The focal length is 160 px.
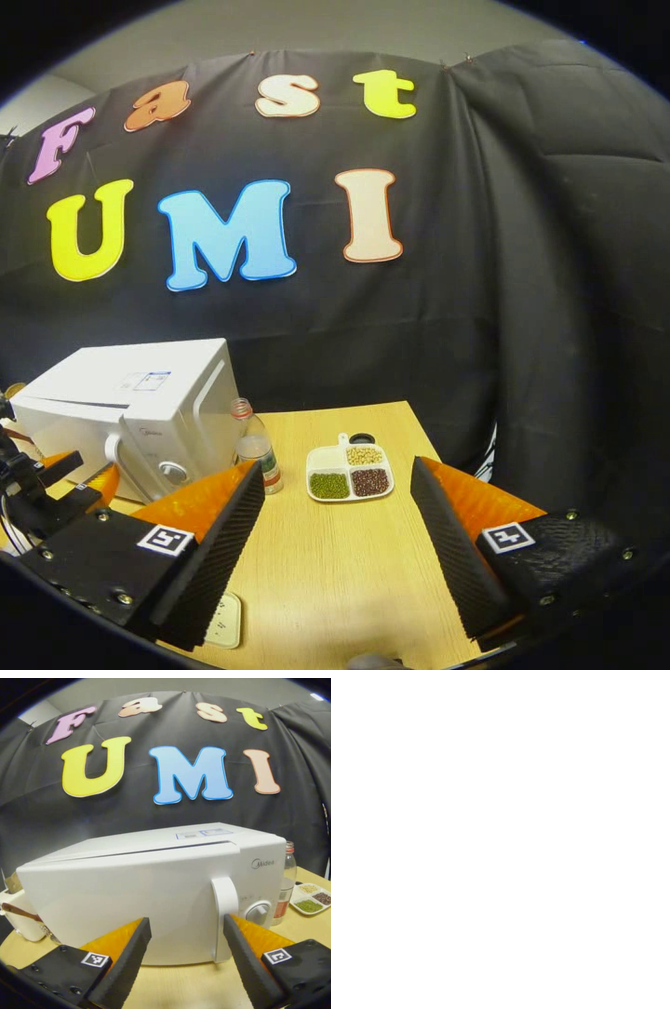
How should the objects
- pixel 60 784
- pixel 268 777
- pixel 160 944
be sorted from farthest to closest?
pixel 268 777
pixel 60 784
pixel 160 944

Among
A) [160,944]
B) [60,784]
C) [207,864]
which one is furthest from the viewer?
[60,784]

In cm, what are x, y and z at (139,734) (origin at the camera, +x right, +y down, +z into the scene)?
(-15.0, -60.4, 58.7)

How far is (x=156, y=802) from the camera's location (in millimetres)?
626

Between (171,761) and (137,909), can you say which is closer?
(137,909)

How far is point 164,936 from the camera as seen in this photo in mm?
180

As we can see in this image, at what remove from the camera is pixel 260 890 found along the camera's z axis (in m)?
0.17

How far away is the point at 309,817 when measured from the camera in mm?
594

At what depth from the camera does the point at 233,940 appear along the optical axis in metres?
0.09

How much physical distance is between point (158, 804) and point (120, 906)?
0.53 m

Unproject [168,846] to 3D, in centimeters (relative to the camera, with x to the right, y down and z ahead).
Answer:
(0.4, 0.5, 18.3)

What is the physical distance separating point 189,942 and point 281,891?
221 mm

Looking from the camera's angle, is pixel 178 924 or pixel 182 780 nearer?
pixel 178 924

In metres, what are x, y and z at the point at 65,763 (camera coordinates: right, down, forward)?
(-0.492, -0.432, 0.545)

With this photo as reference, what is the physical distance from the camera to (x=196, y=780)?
63.3 centimetres

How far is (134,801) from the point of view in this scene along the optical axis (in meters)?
0.61

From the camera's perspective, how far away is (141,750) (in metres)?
0.60

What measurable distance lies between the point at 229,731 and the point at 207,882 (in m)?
0.94

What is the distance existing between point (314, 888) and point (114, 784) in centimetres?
87.5

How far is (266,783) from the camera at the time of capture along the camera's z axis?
642 mm

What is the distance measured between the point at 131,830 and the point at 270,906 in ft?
1.83

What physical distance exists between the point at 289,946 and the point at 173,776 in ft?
2.29
